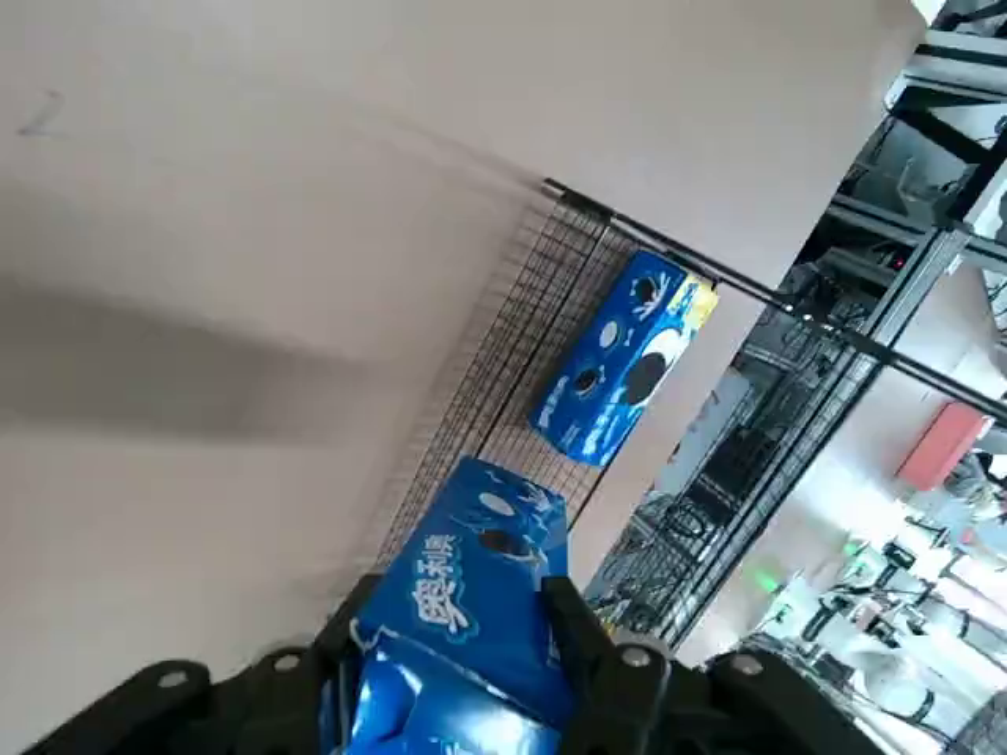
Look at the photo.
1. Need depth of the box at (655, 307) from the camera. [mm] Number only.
469
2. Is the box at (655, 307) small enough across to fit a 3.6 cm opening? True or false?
false
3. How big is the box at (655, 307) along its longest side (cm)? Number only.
17.2
